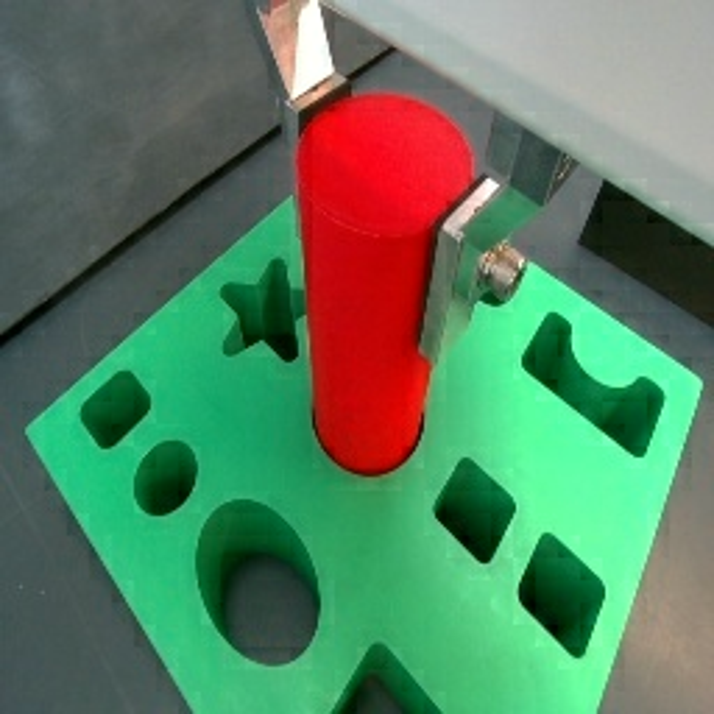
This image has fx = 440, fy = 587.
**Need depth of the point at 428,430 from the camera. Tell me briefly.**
Roughly 7.8 inches.

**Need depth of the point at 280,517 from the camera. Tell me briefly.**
Roughly 7.1 inches.

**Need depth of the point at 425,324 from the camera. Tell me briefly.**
Roughly 5.3 inches.

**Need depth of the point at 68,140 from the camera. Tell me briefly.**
Roughly 11.7 inches.

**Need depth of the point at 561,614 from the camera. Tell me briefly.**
Roughly 7.7 inches.

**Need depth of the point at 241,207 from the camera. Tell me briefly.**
Roughly 13.7 inches.

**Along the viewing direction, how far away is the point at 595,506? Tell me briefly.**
I'd estimate 7.2 inches.

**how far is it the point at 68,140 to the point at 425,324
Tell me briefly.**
Around 11.4 inches, point to point.

